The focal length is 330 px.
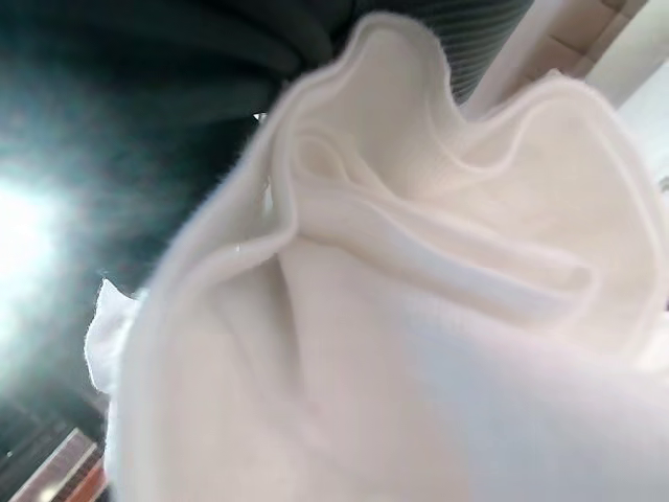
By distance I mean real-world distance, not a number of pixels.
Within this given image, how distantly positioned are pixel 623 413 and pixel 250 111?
0.357 ft

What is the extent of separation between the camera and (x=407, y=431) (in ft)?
0.22

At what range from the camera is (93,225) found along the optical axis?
0.242 feet

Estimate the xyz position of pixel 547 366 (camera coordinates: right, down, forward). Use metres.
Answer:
(0.057, 0.025, 0.081)

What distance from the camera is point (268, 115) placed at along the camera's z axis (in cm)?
6.1

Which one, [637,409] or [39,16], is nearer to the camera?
[39,16]

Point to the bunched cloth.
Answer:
(418, 346)

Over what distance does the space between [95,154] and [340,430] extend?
0.07m

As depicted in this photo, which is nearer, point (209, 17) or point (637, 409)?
point (209, 17)

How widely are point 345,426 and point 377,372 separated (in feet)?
0.04

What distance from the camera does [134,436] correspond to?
53 millimetres

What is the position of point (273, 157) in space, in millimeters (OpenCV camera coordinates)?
(-9, -22, 66)

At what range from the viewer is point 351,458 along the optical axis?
0.07m

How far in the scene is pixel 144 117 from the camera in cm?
5.7

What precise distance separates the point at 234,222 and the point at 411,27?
0.172 ft

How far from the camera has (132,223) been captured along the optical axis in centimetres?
7.3

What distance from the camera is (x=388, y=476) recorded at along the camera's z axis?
6.6cm
